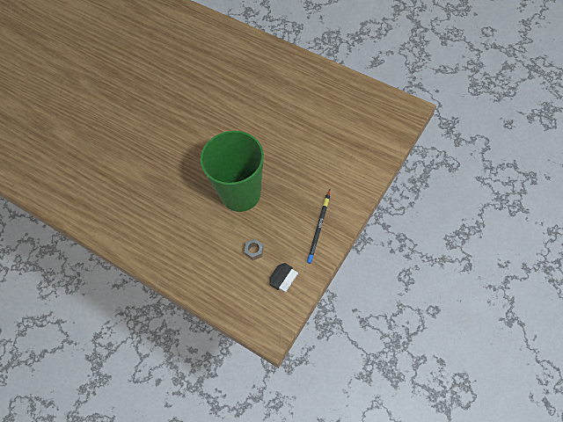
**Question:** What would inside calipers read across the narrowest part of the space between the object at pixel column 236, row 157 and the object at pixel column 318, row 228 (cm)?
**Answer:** ~9.7 cm

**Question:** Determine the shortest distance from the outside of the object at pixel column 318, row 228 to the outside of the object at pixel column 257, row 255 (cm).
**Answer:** ~6.6 cm

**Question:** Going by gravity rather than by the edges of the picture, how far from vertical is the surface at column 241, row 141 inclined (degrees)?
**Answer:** ~7 degrees

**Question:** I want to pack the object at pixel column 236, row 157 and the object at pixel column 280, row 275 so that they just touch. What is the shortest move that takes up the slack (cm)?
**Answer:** ~10.4 cm

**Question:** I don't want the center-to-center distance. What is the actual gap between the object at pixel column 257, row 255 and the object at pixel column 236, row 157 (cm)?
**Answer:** ~5.4 cm

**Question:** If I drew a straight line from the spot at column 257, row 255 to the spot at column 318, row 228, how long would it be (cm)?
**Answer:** ~10.1 cm

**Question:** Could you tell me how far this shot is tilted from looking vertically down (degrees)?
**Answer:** ~27 degrees

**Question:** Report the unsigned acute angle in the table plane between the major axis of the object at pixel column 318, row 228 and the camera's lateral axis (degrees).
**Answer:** ~74 degrees

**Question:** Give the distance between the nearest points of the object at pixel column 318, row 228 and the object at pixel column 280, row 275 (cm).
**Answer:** ~2.2 cm

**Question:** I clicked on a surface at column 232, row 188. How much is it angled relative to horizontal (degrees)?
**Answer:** ~84 degrees

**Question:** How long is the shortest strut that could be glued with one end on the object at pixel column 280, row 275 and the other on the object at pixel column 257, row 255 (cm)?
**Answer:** ~2.9 cm

